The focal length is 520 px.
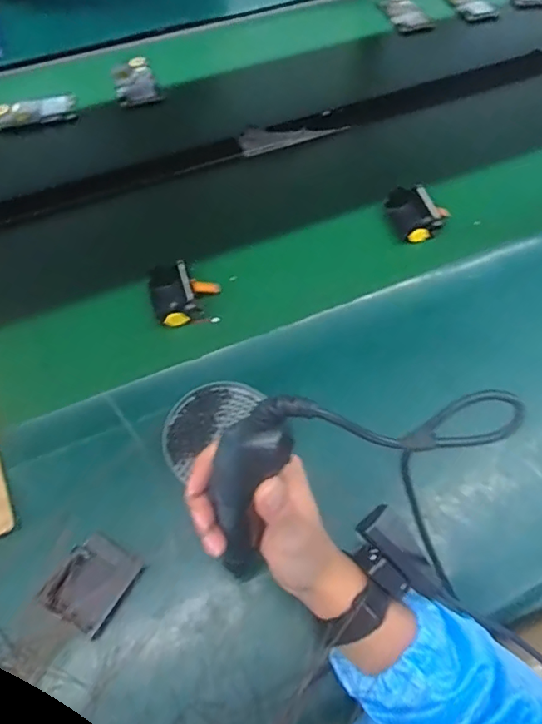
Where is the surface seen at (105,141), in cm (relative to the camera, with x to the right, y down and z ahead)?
(-25.3, -33.6, 78.9)

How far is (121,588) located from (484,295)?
48.9 centimetres

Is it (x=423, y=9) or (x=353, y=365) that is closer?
(x=353, y=365)

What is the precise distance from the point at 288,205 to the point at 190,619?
55.7 centimetres

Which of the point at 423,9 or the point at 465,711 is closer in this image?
the point at 465,711

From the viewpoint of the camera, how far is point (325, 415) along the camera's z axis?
274 millimetres

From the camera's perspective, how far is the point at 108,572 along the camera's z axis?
456mm

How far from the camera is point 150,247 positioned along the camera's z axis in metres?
0.700

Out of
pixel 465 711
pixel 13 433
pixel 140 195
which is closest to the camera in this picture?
pixel 465 711

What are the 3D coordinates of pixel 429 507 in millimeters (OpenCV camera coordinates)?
(152, 140, 498)

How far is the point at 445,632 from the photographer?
0.395 metres

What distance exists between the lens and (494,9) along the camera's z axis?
965 millimetres

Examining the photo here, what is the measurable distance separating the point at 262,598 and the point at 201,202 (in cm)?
51.4

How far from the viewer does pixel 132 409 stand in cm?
53.2

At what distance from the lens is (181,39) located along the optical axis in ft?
2.928

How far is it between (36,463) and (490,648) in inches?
16.89

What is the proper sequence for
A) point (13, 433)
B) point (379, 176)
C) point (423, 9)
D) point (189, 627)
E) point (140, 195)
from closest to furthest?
point (189, 627), point (13, 433), point (140, 195), point (379, 176), point (423, 9)

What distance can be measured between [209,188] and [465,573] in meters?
0.572

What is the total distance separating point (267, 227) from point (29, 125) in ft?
1.301

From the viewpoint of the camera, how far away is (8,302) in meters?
0.652

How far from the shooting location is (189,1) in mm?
1084

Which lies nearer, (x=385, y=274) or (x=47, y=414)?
(x=47, y=414)

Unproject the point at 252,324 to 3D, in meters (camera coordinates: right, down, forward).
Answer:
(-0.022, -0.045, 0.621)
